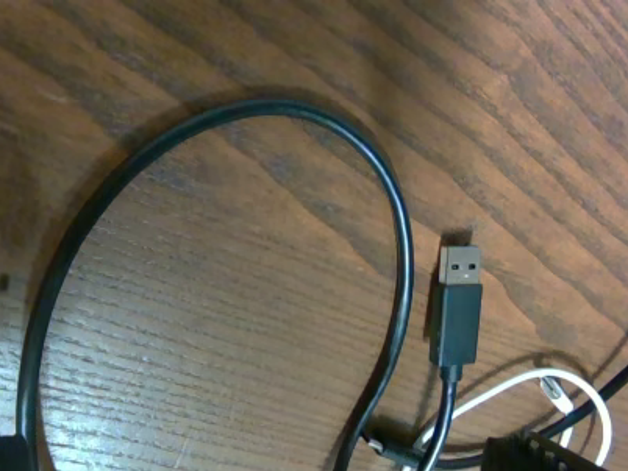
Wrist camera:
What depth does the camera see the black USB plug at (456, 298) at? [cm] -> 16.4 centimeters
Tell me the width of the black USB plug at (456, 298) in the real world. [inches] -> 0.6 inches
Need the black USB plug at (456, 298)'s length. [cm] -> 4.7 centimeters
